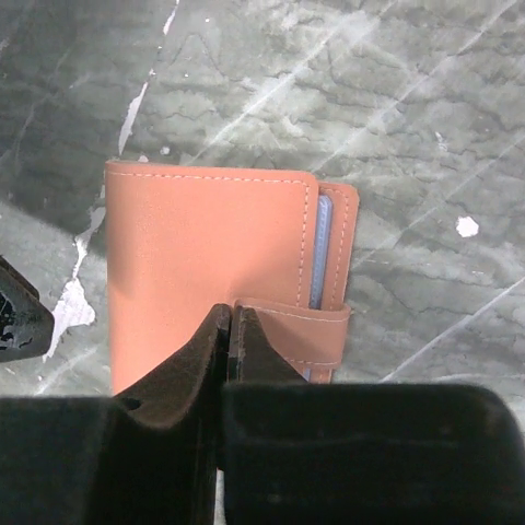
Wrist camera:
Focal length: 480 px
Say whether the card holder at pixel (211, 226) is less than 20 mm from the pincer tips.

No

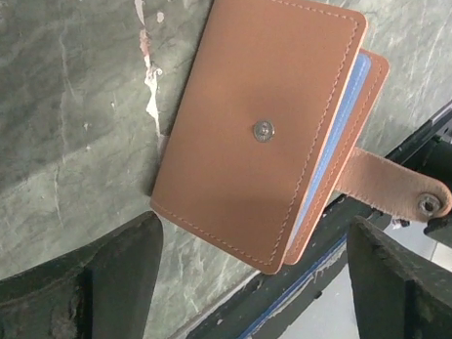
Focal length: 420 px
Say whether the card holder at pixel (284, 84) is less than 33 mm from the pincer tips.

No

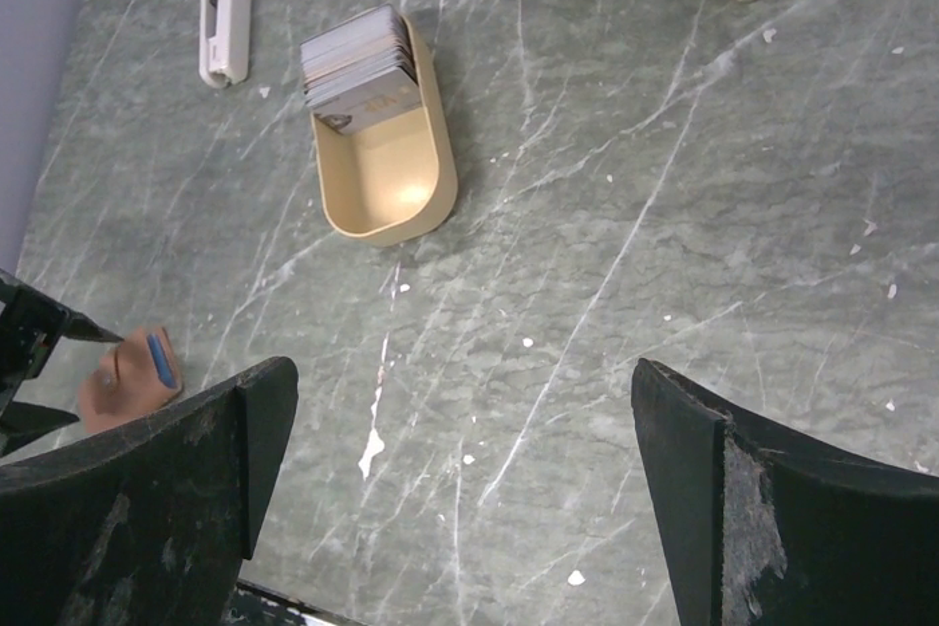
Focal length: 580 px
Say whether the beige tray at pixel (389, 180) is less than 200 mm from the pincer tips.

No

